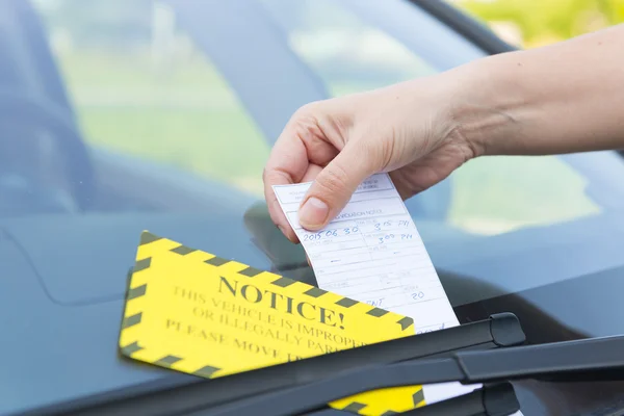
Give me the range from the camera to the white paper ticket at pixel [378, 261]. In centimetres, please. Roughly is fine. 63 cm.
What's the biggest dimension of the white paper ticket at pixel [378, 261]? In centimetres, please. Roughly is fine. 19 cm.
